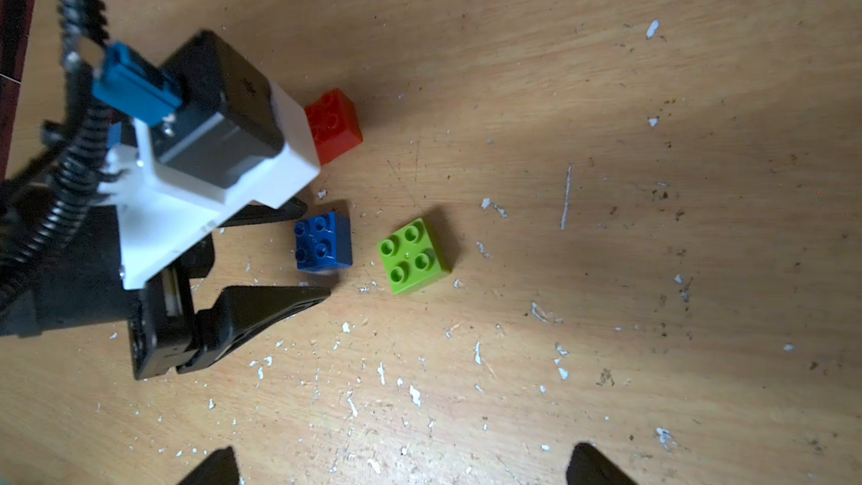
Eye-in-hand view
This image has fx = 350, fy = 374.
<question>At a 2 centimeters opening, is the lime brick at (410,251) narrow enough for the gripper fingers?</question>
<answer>No.</answer>
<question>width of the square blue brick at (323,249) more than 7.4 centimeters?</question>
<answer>No.</answer>
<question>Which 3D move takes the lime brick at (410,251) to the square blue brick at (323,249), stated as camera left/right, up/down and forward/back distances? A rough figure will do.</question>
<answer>5 centimeters to the left; 0 centimeters up; 2 centimeters forward.</answer>
